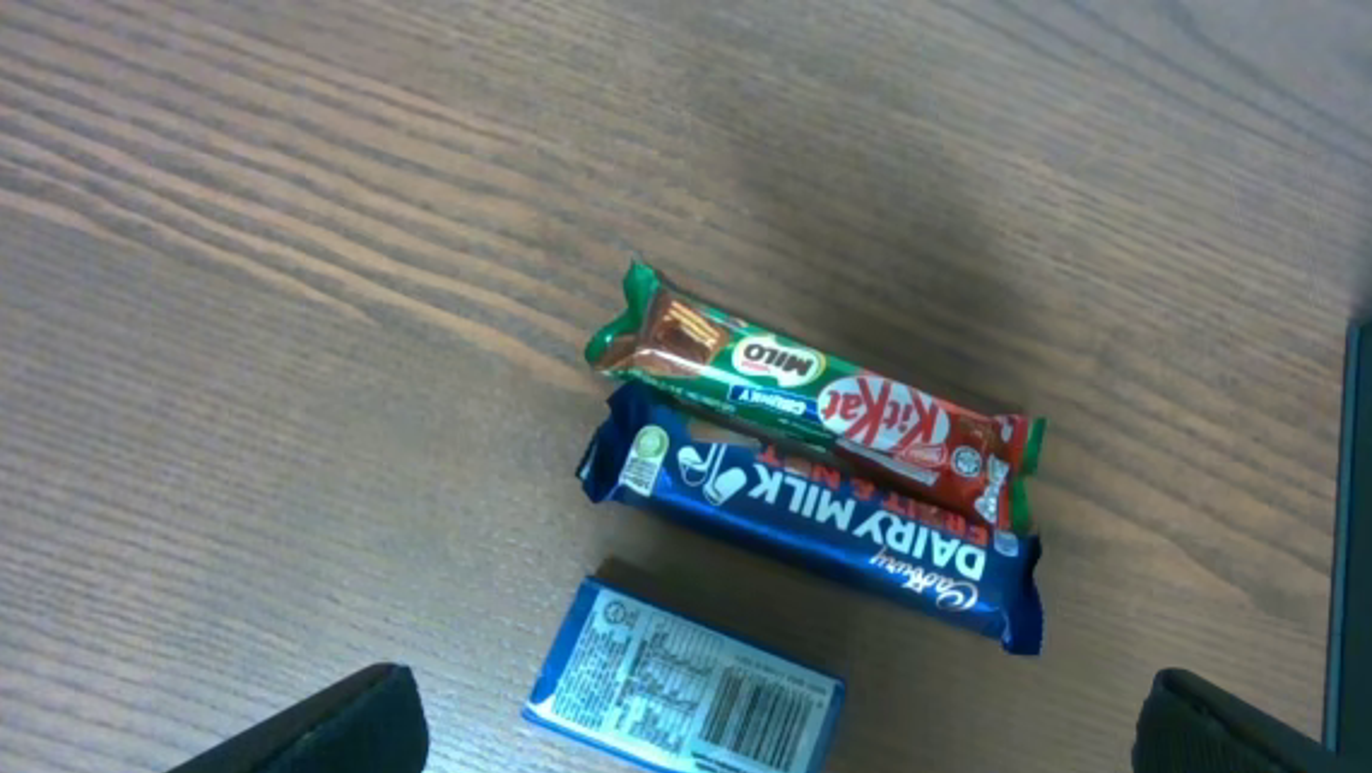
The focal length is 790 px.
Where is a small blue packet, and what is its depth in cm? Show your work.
Pixel: (658, 689)
Edges: (555, 647), (824, 757)
Size in the image = sqrt((824 - 555)**2 + (757 - 647)**2) = 291 px
Real size ~ 7.5 cm
Distance = focal length * real size / size in the image = 790 * 7.5 / 291 = 20.4 cm
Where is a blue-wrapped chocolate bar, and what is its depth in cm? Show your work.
Pixel: (754, 494)
Edges: (594, 434), (1038, 595)
Size in the image = sqrt((1038 - 594)**2 + (595 - 434)**2) = 472 px
Real size ~ 13.7 cm
Distance = focal length * real size / size in the image = 790 * 13.7 / 472 = 22.9 cm
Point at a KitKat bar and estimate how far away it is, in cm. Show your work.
Pixel: (781, 388)
Edges: (619, 317), (1024, 476)
Size in the image = sqrt((1024 - 619)**2 + (476 - 317)**2) = 435 px
Real size ~ 13.3 cm
Distance = focal length * real size / size in the image = 790 * 13.3 / 435 = 24.2 cm
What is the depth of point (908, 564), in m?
0.226
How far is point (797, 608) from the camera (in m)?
0.234
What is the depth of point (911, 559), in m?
0.226
